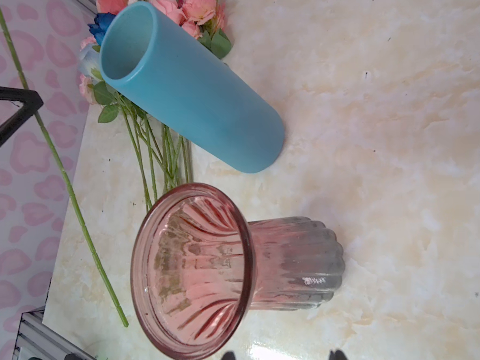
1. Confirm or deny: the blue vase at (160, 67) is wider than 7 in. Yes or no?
no
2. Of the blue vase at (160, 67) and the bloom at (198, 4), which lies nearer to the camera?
the blue vase
